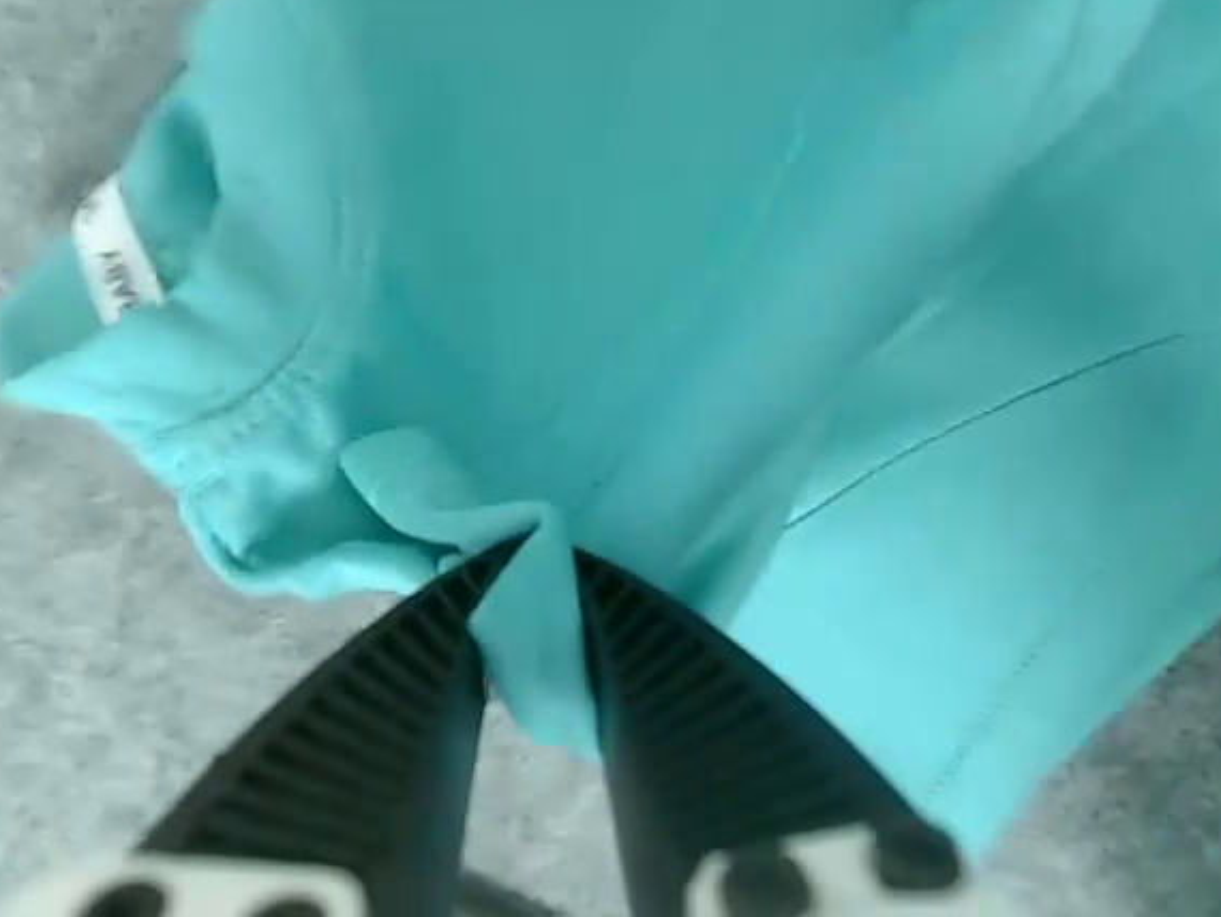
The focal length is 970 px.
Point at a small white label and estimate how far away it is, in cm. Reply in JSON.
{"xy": [116, 247], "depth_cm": 15.4}
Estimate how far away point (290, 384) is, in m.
0.157
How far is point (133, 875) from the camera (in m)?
0.073
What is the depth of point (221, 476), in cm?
15.8
